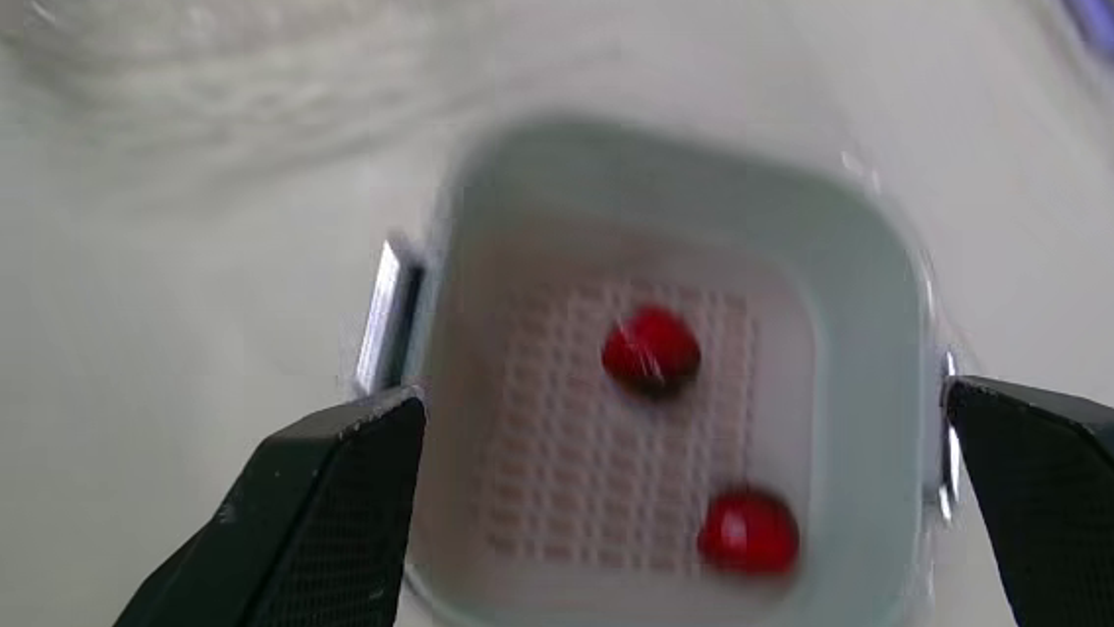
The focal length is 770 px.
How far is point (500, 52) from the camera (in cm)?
28.6
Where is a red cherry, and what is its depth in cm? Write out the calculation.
Pixel: (749, 535)
Edges: (700, 531), (798, 531)
Size in the image = 798 - 700 = 98 px
Physical size: about 3.2 cm
Depth = focal length * physical size / size in the image = 770 * 3.2 / 98 = 25.1 cm
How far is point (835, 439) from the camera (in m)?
0.271
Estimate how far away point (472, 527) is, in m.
0.240
